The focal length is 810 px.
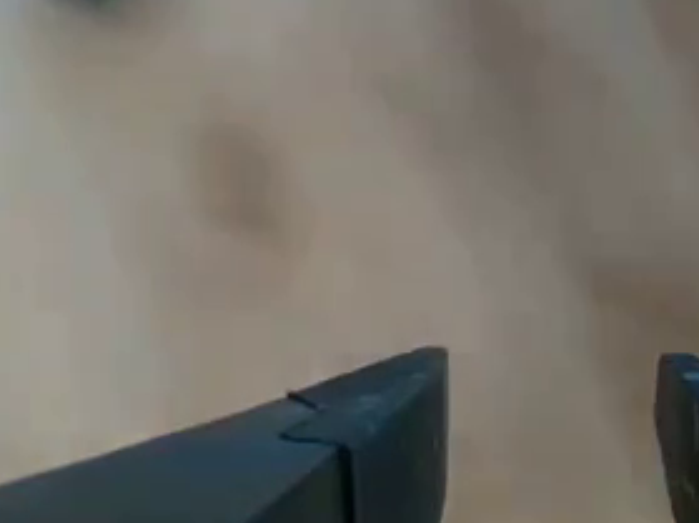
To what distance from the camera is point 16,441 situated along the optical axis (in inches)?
8.30

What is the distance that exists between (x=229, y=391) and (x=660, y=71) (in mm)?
128

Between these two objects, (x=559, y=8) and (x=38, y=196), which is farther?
(x=38, y=196)

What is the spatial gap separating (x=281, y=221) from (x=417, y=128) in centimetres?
4.0

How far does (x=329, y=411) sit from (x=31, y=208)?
161 millimetres

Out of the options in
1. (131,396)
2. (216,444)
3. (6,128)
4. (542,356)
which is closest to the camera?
(216,444)

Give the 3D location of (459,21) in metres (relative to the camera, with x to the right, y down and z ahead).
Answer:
(0.028, -0.060, 0.200)

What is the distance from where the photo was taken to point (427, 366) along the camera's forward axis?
0.328ft

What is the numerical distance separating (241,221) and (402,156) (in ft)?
0.139

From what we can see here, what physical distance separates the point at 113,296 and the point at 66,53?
0.221ft

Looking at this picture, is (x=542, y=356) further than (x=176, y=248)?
No

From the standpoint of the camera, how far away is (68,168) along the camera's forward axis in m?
0.220

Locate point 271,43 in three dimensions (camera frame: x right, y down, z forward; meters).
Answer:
(-0.019, -0.056, 0.211)

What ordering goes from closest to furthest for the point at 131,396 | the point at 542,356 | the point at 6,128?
1. the point at 542,356
2. the point at 131,396
3. the point at 6,128

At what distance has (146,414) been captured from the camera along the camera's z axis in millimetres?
203

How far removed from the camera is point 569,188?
0.609 feet

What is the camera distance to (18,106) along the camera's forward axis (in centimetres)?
22.7

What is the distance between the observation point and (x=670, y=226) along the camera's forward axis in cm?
17.8

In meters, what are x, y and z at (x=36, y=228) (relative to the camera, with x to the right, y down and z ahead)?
(-0.077, -0.008, 0.219)

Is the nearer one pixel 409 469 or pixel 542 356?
pixel 409 469

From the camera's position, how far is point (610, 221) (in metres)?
0.182

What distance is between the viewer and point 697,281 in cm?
17.5

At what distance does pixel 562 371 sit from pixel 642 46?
0.264 ft
